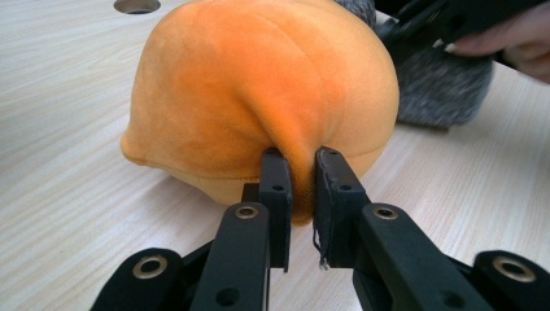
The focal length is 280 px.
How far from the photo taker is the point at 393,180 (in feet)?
0.652

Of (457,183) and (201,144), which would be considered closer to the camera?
(201,144)

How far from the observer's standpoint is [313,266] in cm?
15.3

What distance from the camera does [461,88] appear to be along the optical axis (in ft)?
0.653

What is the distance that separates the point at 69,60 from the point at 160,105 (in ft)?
0.658

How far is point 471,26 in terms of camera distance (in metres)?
0.153

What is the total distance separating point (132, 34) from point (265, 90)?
0.254 meters

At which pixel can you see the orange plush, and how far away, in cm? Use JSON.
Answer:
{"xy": [260, 97], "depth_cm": 9.0}

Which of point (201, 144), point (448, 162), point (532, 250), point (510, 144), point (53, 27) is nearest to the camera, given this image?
point (201, 144)

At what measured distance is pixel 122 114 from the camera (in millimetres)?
206

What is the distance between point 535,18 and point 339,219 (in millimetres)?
175

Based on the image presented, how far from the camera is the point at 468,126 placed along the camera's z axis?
0.815 ft

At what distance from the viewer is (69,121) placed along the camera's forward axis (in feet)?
0.646

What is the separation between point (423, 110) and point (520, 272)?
0.602 ft

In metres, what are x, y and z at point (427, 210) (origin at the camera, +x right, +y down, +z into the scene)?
(0.101, 0.036, 0.186)

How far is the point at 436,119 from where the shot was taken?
8.62 inches

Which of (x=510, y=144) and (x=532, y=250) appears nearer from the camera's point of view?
(x=532, y=250)

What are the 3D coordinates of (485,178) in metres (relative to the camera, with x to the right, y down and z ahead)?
(0.158, 0.017, 0.210)
